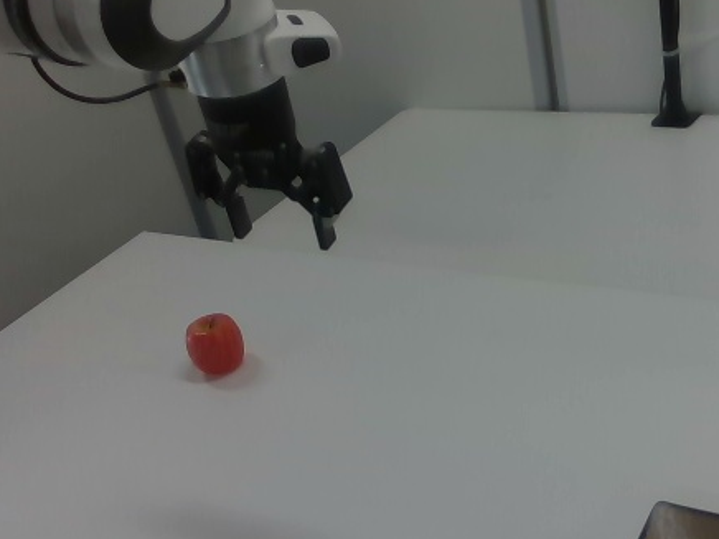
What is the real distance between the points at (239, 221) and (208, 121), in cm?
13.2
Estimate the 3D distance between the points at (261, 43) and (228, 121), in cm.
7.4
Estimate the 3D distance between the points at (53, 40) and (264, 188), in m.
0.235
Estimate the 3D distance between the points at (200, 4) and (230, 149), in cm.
15.8
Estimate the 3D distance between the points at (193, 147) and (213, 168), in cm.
3.5
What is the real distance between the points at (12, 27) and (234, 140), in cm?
18.9
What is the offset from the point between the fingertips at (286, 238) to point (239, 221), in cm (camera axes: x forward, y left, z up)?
0.2, 4.4, 1.6
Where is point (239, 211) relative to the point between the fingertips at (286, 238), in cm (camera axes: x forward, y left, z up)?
0.0, 4.4, 2.5
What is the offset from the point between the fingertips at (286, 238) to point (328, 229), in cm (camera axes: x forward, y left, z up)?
-3.7, -4.6, 0.4
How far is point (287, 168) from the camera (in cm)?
88.0
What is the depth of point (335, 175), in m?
0.882
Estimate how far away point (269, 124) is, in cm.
84.3
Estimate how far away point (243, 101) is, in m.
0.831
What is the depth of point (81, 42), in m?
0.702
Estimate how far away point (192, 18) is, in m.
0.713
